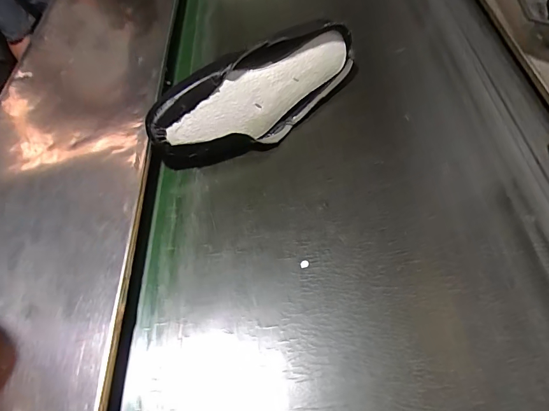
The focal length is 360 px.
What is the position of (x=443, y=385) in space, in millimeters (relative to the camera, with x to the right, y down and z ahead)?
(140, 150, 298)

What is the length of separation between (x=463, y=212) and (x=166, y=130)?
0.330 metres

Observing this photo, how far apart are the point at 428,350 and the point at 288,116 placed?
0.313 metres

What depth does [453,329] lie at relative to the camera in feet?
1.054

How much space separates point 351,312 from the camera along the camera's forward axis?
33.6 centimetres

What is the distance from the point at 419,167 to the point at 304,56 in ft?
0.661

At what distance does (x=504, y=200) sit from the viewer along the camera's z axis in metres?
0.386

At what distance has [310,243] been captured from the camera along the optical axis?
379mm

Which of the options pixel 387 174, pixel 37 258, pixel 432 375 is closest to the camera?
pixel 432 375

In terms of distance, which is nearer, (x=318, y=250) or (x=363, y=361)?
(x=363, y=361)

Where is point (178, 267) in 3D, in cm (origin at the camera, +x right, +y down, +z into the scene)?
(-9.8, 6.3, 36.6)

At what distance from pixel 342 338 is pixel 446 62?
1.311 ft

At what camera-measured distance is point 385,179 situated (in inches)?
16.48

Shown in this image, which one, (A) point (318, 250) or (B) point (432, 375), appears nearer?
(B) point (432, 375)

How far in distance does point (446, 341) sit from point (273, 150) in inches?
11.25

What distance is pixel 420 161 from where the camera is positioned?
0.420 metres

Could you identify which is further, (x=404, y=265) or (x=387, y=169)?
(x=387, y=169)

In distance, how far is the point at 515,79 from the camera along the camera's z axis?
0.504 meters

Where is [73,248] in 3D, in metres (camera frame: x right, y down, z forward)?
(-0.195, 0.042, 0.350)

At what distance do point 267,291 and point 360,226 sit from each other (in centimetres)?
12.0

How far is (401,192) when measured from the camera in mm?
405

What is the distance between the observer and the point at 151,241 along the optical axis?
0.382m

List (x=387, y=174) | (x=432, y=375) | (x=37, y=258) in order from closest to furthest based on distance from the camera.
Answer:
1. (x=432, y=375)
2. (x=37, y=258)
3. (x=387, y=174)
